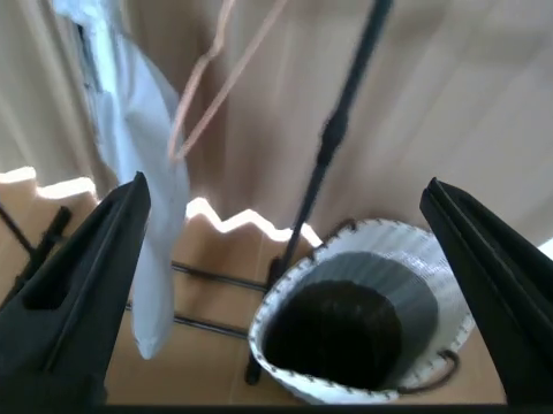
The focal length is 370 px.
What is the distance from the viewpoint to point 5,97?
2.956ft

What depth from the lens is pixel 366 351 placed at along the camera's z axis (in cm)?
110.6

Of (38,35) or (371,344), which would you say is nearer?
(38,35)

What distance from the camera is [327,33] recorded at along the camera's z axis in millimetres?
743

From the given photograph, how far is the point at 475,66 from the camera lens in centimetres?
77.8

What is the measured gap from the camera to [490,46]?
0.745 meters

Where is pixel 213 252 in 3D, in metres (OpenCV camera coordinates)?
(-0.204, 0.149, 1.206)

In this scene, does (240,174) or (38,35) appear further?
(240,174)

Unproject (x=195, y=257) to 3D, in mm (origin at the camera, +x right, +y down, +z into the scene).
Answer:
(-260, 161, 1186)

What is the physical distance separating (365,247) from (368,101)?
367 mm

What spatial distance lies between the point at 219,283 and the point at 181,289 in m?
0.117

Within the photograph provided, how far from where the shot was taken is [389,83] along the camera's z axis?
0.835 metres

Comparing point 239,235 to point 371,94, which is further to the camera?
point 239,235

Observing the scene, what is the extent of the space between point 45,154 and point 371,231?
970 mm

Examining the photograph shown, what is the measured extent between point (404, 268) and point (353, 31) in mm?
599

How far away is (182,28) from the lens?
0.742 metres

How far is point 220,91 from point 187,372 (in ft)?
2.395

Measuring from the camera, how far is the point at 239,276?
1.180 meters

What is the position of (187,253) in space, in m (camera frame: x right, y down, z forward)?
(-0.287, 0.151, 1.188)

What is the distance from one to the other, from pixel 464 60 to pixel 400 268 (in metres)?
0.524

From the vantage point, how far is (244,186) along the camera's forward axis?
3.857ft
